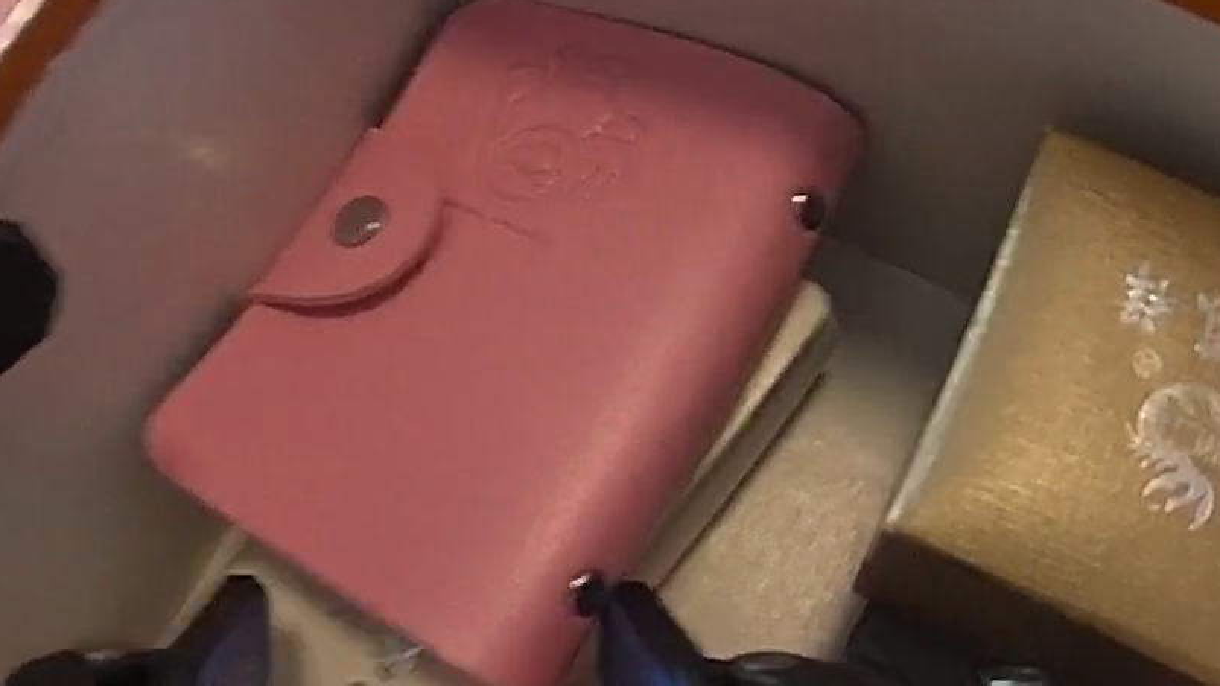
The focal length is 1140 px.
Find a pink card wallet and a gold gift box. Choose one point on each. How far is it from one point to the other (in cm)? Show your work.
Pink card wallet: pixel (470, 385), depth ≈ 16.2 cm
Gold gift box: pixel (1138, 495), depth ≈ 11.0 cm
Offset in the image plane ≈ 7.5 cm
Depth offset = 16.2 − 11.0 = 5.2 cm
Straight-line distance = √(offset in the image plane² + depth offset²) = √(7.5² + 5.2²) = 9.1 cm
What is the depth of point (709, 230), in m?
0.160
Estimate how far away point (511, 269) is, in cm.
16.7
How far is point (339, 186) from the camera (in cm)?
18.4
